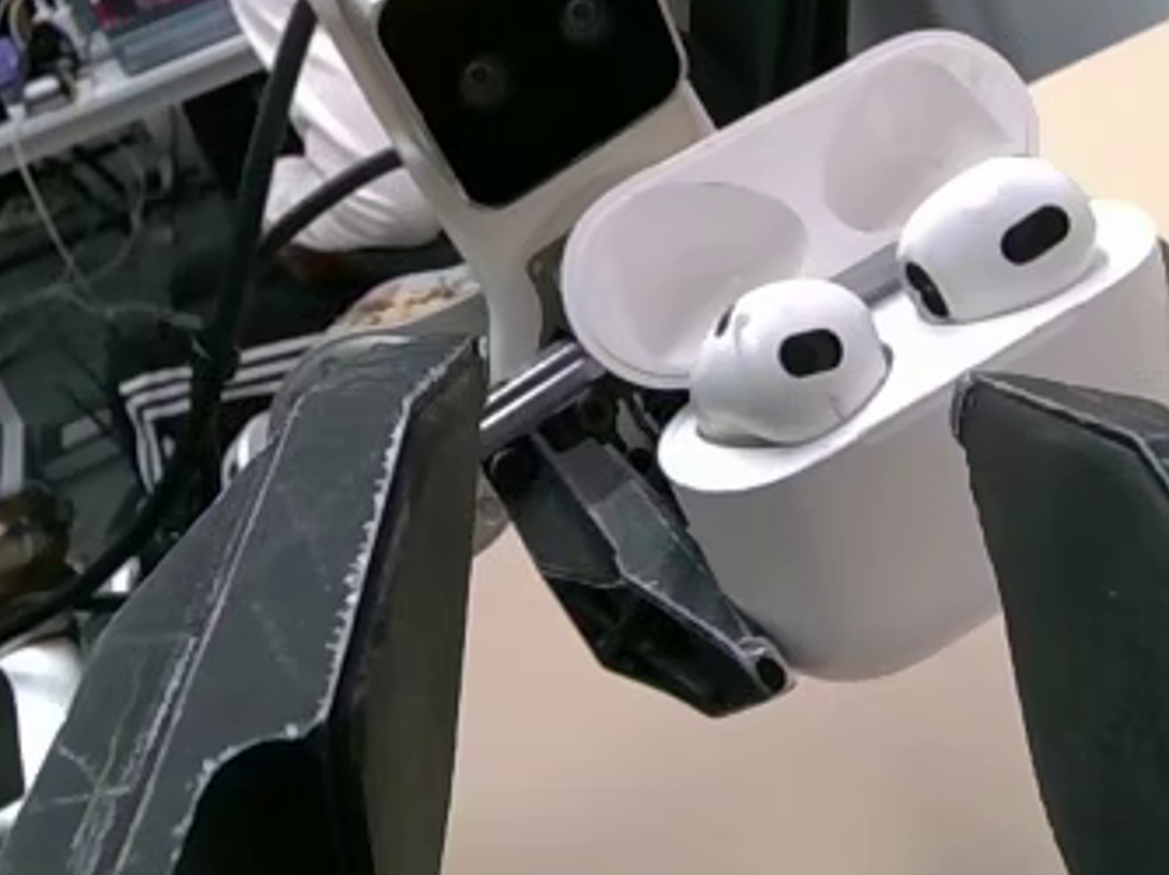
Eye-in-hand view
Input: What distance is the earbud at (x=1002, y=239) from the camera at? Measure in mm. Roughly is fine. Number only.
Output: 140
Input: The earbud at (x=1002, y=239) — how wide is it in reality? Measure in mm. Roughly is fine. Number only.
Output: 21
